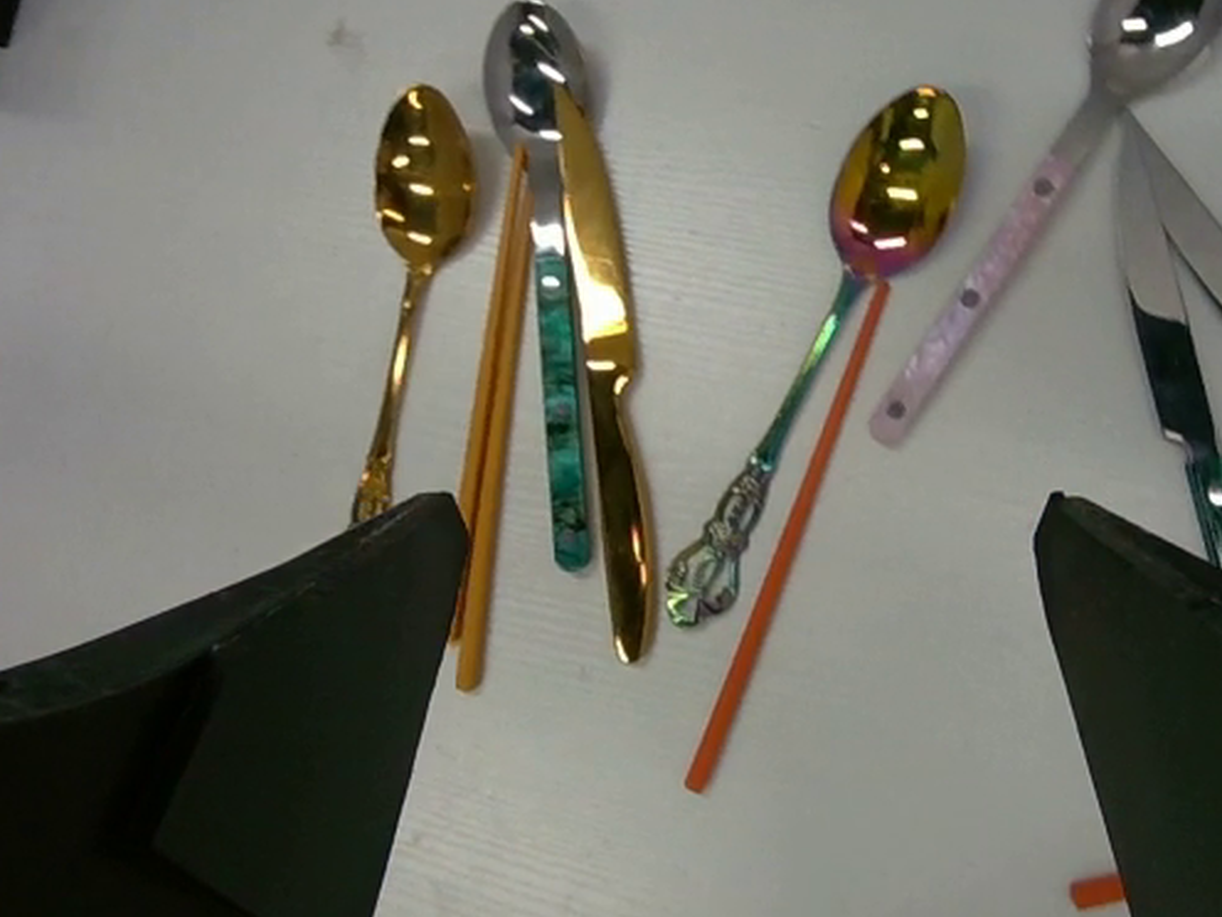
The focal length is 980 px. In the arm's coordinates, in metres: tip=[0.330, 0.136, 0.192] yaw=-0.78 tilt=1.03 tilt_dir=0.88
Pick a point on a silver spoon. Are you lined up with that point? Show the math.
Silver spoon: pixel (1164, 3)
Spot straight below the gripper: (838, 531)
Gap right in the image: about 0.114 m
Gap up in the image: about 0.173 m
Image right, in the arm's axes = (cos(yaw), sin(yaw)) = (cos(-0.78), sin(-0.78)) = (0.711, -0.703)
Image up, in the arm's axes = (-sin(yaw), cos(yaw)) = (0.703, 0.711)
Move = gap right * image right + gap up * image up = 0.114 * (0.711, -0.703) + 0.173 * (0.703, 0.711) = (0.203, 0.043) m
Target = tip + move = (0.330, 0.136) + (0.203, 0.043) = (0.533, 0.179) m
Length of the move = sqrt(0.203^2 + 0.043^2) = 0.208 m
Lined up (within 0.02 m)? 0.208 >= 0.02, so no
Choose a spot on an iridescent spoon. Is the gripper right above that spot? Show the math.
Iridescent spoon: pixel (895, 188)
Spot straight below the gripper: (838, 531)
Gap right in the image: about 0.023 m
Gap up in the image: about 0.113 m
Image right, in the arm's axes = (cos(yaw), sin(yaw)) = (cos(-0.78), sin(-0.78)) = (0.711, -0.703)
Image up, in the arm's axes = (-sin(yaw), cos(yaw)) = (0.703, 0.711)
Move = gap right * image right + gap up * image up = 0.023 * (0.711, -0.703) + 0.113 * (0.703, 0.711) = (0.096, 0.064) m
Target = tip + move = (0.330, 0.136) + (0.096, 0.064) = (0.426, 0.200) m
Length of the move = sqrt(0.096^2 + 0.064^2) = 0.115 m
Lined up (within 0.02 m)? 0.115 >= 0.02, so no
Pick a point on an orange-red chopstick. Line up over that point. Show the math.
Orange-red chopstick: pixel (737, 679)
Spot straight below the gripper: (838, 531)
Gap right in the image: about -0.035 m
Gap up in the image: about -0.050 m
Image right, in the arm's axes = (cos(yaw), sin(yaw)) = (cos(-0.78), sin(-0.78)) = (0.711, -0.703)
Image up, in the arm's axes = (-sin(yaw), cos(yaw)) = (0.703, 0.711)
Move = gap right * image right + gap up * image up = -0.035 * (0.711, -0.703) + (-0.050) * (0.703, 0.711) = (-0.060, -0.011) m
Target = tip + move = (0.330, 0.136) + (-0.060, -0.011) = (0.270, 0.125) m
Length of the move = sqrt((-0.060)^2 + (-0.011)^2) = 0.061 m
Lined up to begin with (within 0.02 m)? 0.061 >= 0.02, so no
